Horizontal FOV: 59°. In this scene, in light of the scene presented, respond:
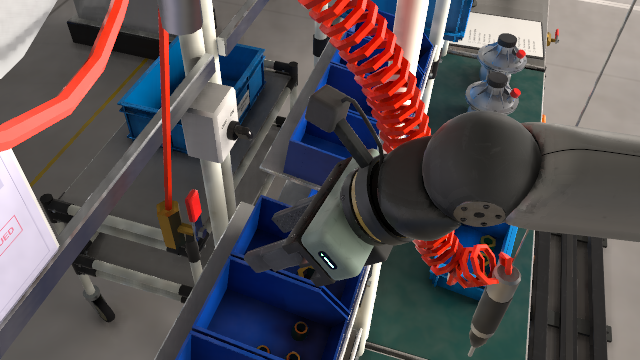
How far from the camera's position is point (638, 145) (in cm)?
35.1

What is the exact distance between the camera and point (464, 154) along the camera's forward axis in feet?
1.152

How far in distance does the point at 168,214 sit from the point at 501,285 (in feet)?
1.259

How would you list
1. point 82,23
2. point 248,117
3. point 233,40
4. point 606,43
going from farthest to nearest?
point 606,43, point 82,23, point 248,117, point 233,40

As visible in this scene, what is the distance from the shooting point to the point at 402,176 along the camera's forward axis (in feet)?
1.327

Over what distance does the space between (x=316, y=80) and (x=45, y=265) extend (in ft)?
2.168

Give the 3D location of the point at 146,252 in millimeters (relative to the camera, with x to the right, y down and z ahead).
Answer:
(-536, 224, 1763)

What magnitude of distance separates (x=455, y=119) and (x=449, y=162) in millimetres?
34

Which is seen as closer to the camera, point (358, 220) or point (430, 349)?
point (358, 220)

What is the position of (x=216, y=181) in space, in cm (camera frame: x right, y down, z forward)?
(-15.1, 0.2, 83.4)

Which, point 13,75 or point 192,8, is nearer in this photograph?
point 192,8

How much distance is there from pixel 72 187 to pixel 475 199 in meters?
1.482

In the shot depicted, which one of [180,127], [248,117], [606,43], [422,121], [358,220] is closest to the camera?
[358,220]

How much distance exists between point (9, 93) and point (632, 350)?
112.06 inches

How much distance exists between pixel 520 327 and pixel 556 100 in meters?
1.996

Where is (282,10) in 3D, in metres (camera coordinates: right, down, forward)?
(-0.220, -0.993, 3.344)

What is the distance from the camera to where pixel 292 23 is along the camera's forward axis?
3249 mm

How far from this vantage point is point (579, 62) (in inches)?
120.50

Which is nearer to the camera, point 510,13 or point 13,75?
point 510,13

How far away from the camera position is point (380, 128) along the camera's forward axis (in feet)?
1.826

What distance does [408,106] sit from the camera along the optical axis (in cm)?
52.9

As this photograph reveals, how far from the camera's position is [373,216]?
408mm

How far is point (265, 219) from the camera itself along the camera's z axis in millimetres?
777
